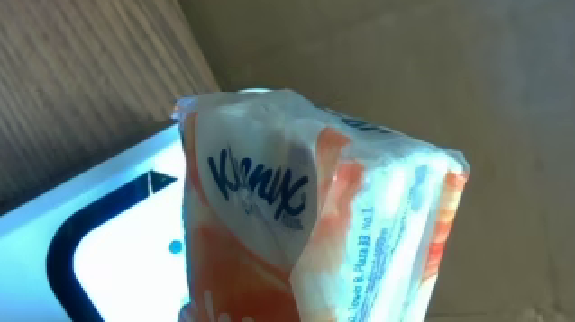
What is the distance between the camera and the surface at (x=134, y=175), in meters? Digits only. 0.161
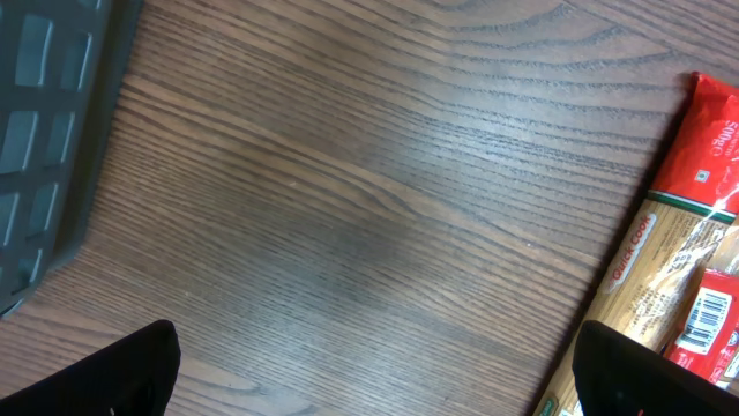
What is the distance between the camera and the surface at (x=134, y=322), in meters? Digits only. 0.248
